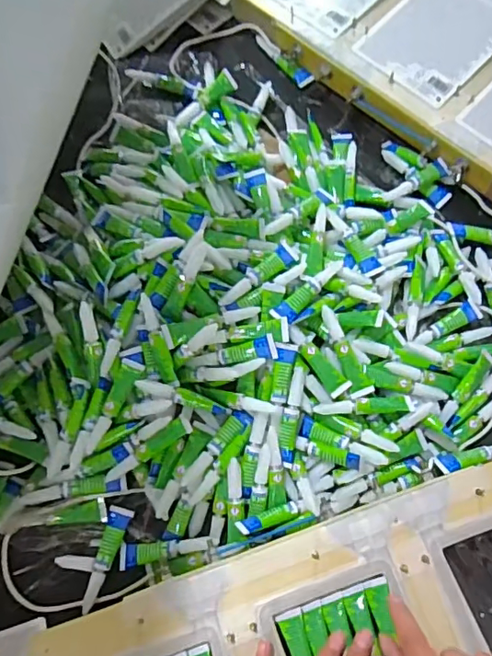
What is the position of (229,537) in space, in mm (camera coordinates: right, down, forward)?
(-13, 169, 411)

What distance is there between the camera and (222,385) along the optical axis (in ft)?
1.463

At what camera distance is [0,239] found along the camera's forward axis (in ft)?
1.241

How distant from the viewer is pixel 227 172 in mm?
517

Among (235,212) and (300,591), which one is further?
(235,212)

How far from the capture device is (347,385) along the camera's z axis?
1.391 feet

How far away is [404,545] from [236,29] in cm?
57.1

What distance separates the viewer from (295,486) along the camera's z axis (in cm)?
42.1

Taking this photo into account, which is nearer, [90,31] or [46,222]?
[90,31]

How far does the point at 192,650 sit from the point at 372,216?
0.392m

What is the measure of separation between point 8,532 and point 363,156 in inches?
18.96

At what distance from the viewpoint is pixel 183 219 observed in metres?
0.484

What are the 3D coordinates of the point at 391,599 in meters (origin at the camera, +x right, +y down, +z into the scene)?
(0.104, 0.195, 0.354)

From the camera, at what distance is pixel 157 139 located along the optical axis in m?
0.563

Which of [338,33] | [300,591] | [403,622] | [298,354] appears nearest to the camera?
[403,622]

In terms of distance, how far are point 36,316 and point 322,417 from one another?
0.896 feet

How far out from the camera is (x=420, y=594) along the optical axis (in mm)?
360

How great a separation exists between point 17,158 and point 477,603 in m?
0.462

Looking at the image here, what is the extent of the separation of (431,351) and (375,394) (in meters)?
0.062

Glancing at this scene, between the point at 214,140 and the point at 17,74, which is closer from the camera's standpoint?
the point at 17,74

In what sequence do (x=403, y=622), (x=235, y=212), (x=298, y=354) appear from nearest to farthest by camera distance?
(x=403, y=622)
(x=298, y=354)
(x=235, y=212)

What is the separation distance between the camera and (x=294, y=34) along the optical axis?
1.887 feet

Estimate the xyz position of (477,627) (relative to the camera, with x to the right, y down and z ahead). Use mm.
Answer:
(167, 216, 349)
